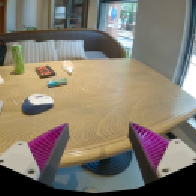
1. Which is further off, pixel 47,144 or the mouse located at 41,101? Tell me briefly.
The mouse located at 41,101.
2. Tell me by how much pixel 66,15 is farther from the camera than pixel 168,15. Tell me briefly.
Roughly 1.330 m farther from the camera.
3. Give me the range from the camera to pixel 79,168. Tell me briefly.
It's about 0.937 m away.
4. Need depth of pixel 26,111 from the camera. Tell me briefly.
0.367 m from the camera.
